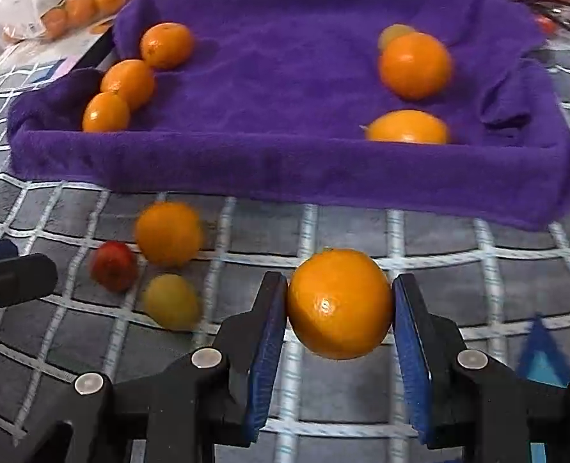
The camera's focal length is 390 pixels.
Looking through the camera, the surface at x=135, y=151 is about 0.198 metres away.
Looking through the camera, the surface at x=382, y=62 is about 0.214 metres away.
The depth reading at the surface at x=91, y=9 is 0.383 metres.
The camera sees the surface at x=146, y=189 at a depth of 0.216 metres.
